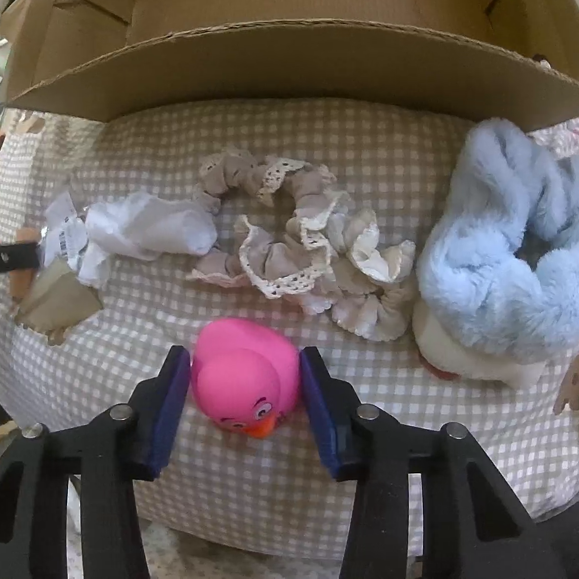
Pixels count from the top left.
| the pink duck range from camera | 4 inches |
